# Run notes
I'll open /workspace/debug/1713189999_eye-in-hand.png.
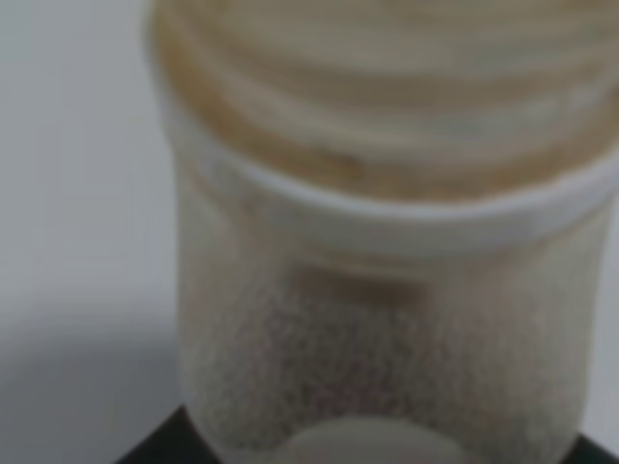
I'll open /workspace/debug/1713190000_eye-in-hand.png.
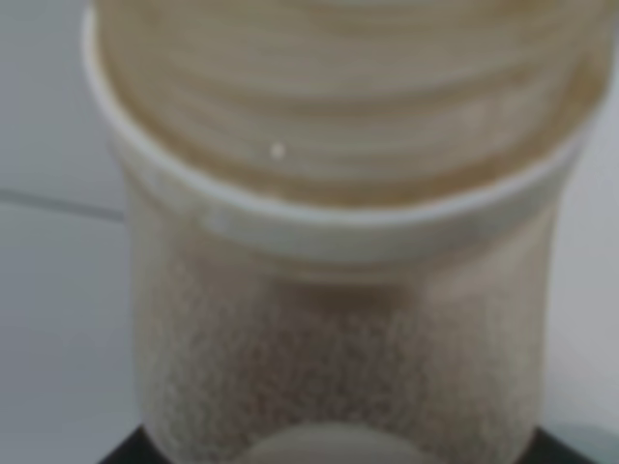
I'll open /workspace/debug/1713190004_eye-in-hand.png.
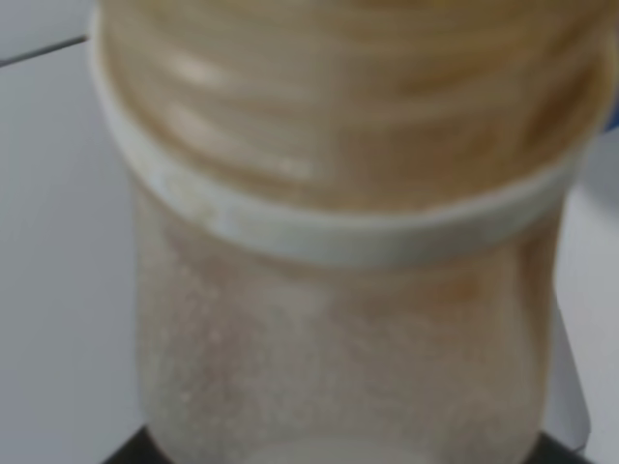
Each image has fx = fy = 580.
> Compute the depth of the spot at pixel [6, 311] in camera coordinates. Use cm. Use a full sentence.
From the viewpoint of this photo, the spot at pixel [6, 311] is 34.8 cm away.
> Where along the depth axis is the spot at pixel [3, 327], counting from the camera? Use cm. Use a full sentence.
The spot at pixel [3, 327] sits 34.8 cm from the camera.
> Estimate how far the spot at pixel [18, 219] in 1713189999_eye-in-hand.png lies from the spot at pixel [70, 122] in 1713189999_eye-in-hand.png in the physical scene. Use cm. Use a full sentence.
The 3D distance between the spot at pixel [70, 122] in 1713189999_eye-in-hand.png and the spot at pixel [18, 219] in 1713189999_eye-in-hand.png comes to 4.9 cm.
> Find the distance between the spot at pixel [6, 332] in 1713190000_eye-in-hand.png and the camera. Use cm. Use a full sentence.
The spot at pixel [6, 332] in 1713190000_eye-in-hand.png appears at a camera distance of 42.8 cm.
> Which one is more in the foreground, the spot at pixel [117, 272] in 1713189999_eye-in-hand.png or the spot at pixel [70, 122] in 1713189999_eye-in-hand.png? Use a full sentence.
Comparing how far the spot at pixel [117, 272] in 1713189999_eye-in-hand.png and the spot at pixel [70, 122] in 1713189999_eye-in-hand.png are from the camera, the nearer is the spot at pixel [117, 272] in 1713189999_eye-in-hand.png.
